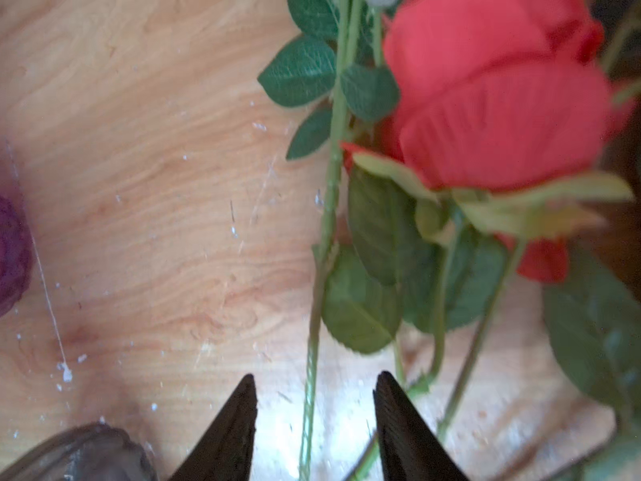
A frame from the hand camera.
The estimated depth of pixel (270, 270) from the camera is 14.3 centimeters.
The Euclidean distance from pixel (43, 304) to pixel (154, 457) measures 13.4 centimeters.
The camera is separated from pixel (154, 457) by 17.5 centimeters.
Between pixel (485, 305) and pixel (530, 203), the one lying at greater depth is pixel (485, 305).
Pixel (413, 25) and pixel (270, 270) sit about 11.3 centimeters from each other.
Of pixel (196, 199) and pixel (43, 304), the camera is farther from pixel (43, 304).
